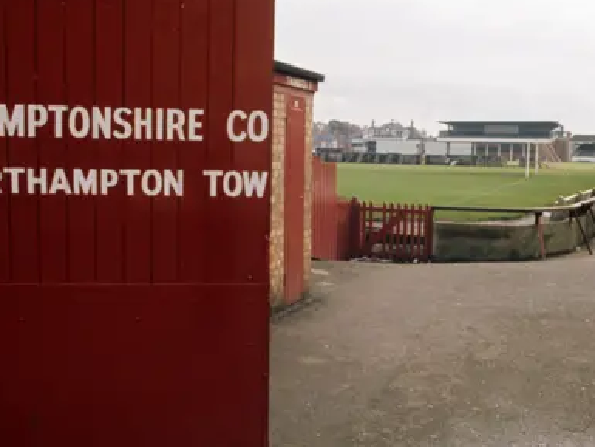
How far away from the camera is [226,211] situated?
4437 mm

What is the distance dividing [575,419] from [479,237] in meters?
11.7

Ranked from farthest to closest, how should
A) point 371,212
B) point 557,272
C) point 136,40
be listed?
1. point 371,212
2. point 557,272
3. point 136,40

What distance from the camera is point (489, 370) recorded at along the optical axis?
23.8 feet

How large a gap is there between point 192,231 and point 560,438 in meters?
3.11

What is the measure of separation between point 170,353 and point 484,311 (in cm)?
632

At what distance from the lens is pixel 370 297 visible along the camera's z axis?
11.0 metres

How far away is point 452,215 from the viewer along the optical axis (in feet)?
88.5

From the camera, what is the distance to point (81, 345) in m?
4.45

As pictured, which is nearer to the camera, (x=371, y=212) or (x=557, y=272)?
(x=557, y=272)

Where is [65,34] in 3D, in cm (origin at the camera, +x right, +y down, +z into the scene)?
(-124, -101, 426)

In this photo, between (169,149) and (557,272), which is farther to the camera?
(557,272)

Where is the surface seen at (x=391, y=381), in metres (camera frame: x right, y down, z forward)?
(0.85, 1.42, 6.93)

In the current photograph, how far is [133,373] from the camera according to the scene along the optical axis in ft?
14.8

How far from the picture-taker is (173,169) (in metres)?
4.38

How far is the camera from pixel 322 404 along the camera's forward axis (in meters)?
6.30

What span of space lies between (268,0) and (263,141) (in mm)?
776

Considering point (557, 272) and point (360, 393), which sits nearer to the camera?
point (360, 393)

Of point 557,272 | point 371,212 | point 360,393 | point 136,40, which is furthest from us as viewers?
point 371,212

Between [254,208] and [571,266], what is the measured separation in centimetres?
1072

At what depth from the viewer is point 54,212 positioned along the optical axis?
4.35 meters

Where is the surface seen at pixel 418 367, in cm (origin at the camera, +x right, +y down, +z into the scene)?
(116, 138, 739)

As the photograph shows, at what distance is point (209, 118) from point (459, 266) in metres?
10.3
